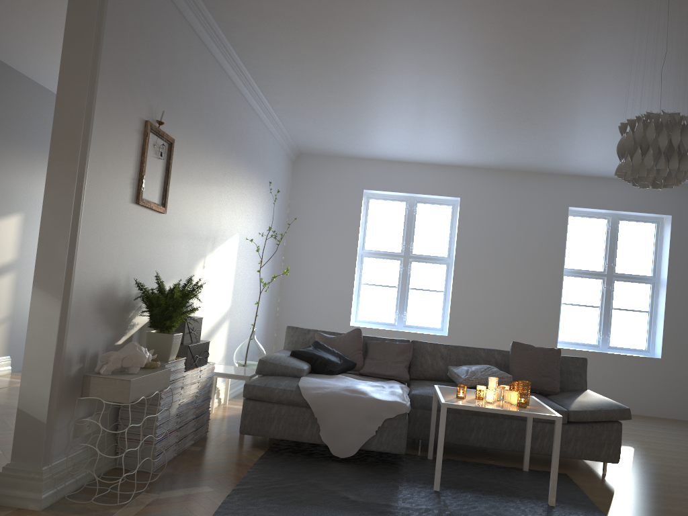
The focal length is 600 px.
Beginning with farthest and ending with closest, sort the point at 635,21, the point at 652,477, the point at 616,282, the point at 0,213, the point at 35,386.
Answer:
the point at 616,282 → the point at 0,213 → the point at 652,477 → the point at 635,21 → the point at 35,386

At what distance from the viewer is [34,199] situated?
583 cm

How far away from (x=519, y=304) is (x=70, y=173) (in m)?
5.72

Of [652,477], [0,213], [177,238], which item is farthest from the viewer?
[0,213]

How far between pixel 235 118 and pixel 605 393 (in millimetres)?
5304

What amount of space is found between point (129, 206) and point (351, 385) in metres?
1.84

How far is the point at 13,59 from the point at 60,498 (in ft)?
13.2

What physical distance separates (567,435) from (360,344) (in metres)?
1.73

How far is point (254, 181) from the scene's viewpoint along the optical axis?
18.9 ft

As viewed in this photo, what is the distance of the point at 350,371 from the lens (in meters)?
5.19

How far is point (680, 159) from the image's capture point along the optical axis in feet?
9.06

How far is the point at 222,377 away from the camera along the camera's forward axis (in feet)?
15.8

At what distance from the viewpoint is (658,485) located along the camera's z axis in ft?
13.2

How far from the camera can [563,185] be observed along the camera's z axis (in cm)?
727

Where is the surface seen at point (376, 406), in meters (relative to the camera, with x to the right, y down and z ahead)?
(0.21, 0.89, 3.79)

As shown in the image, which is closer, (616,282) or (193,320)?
(193,320)

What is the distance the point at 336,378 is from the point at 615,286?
463 centimetres

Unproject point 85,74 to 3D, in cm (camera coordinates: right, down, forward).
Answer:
(-118, -88, 271)

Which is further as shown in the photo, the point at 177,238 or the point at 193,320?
the point at 177,238

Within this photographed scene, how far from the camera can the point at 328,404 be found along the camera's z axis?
380 centimetres

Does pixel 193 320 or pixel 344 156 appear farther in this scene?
pixel 344 156

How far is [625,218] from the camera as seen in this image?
24.3 ft

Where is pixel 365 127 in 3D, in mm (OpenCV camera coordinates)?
(223, -1433, 6092)
